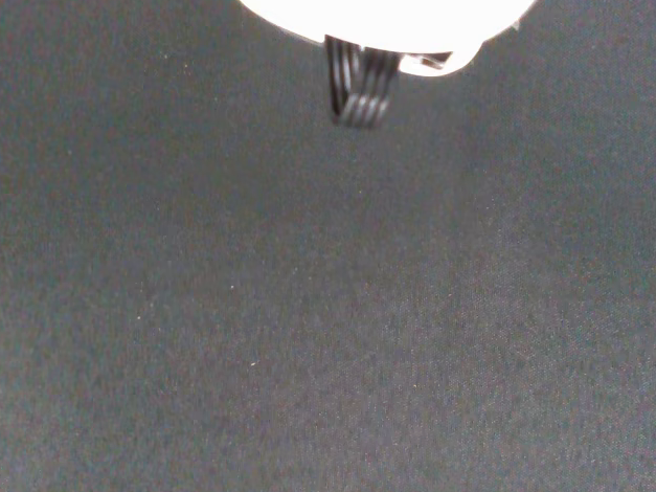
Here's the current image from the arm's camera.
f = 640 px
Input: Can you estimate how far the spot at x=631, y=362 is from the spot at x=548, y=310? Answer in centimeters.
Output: 3.5 cm.
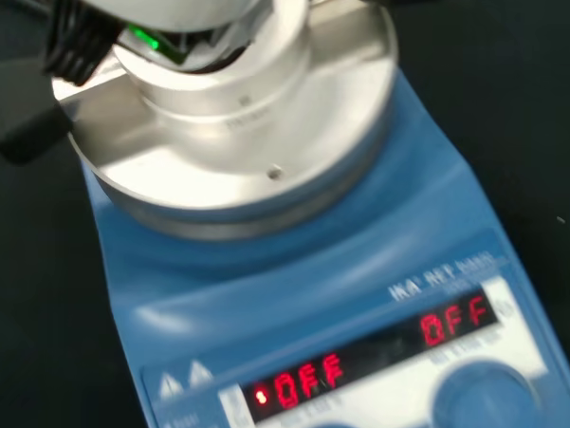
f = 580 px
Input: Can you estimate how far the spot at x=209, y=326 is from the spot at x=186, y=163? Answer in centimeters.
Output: 6.5 cm.
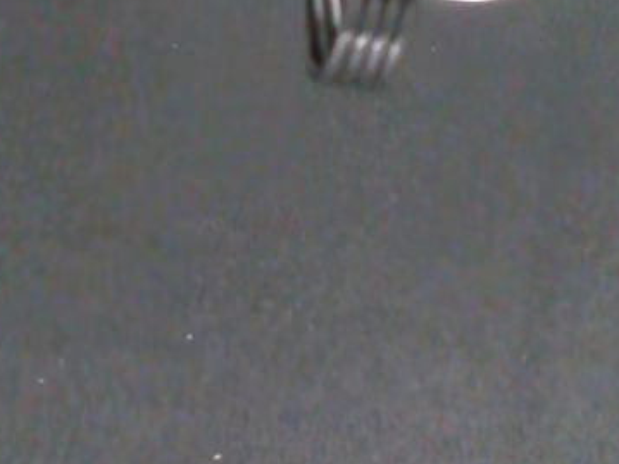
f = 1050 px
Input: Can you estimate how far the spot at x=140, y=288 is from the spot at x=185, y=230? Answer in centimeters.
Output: 1.7 cm.
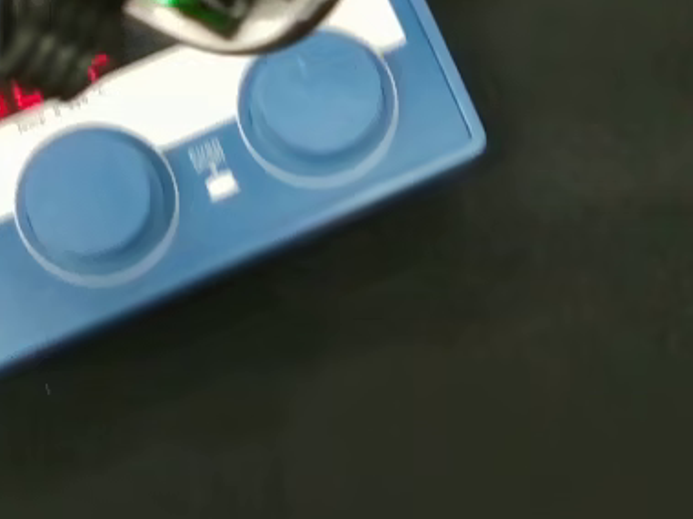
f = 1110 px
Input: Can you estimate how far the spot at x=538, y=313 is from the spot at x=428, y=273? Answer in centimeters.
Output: 3.2 cm.
